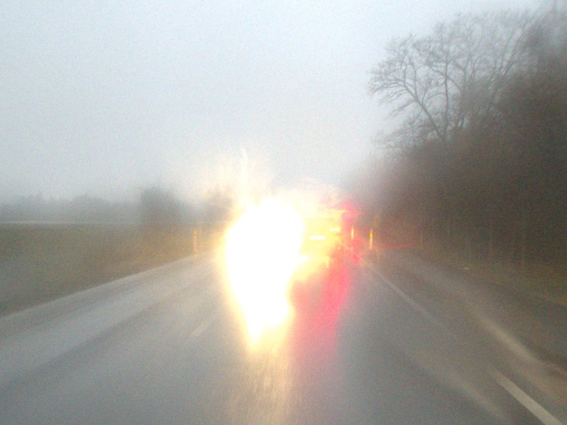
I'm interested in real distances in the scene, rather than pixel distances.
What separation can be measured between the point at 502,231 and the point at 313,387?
2556 cm

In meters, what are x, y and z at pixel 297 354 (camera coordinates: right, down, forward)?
(0.15, 1.51, 8.32)

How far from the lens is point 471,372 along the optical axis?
7.72m

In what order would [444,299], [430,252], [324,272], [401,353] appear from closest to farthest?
1. [401,353]
2. [444,299]
3. [324,272]
4. [430,252]

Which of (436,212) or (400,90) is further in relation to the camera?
(436,212)

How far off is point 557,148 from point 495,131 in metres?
6.54

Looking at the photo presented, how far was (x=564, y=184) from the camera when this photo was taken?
2274 centimetres

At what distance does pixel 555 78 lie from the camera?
18693mm

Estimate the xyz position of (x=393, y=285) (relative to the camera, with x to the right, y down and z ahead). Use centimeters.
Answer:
(253, 162, 1711)

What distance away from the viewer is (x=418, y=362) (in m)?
7.94

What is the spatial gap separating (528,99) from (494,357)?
48.2 ft

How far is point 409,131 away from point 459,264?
12.6 meters

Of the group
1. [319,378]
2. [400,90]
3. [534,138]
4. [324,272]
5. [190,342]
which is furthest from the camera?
[400,90]

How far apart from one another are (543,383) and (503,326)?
14.0ft

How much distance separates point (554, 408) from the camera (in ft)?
20.3

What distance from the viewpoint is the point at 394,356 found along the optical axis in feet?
27.3

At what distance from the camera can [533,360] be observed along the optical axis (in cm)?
836

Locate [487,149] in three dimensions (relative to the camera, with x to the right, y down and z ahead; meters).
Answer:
(7.03, -2.06, 25.43)

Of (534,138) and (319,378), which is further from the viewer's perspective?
(534,138)

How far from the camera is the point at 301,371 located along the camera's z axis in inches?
280

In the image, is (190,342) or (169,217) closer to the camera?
(190,342)

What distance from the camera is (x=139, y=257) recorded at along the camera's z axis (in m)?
38.9

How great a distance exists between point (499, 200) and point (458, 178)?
498 centimetres
